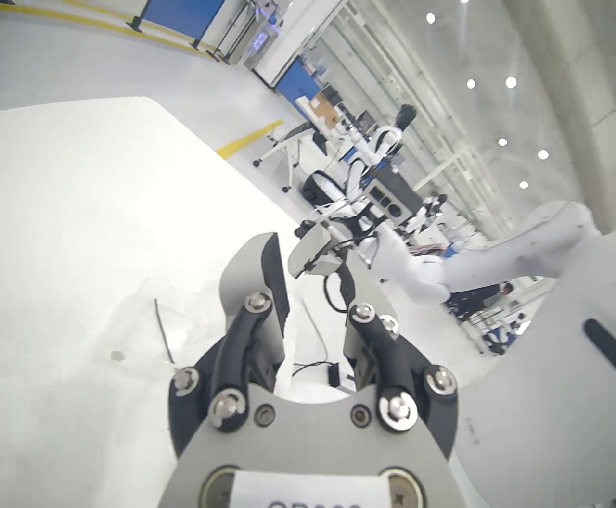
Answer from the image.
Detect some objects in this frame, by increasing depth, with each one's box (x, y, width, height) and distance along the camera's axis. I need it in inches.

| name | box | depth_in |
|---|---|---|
| black power adapter | [328, 363, 13, 25] | 51.9 |
| cardboard box | [309, 93, 31, 36] | 94.1 |
| blue partition panel | [142, 0, 82, 39] | 116.1 |
| blue partition panel | [276, 57, 45, 61] | 200.3 |

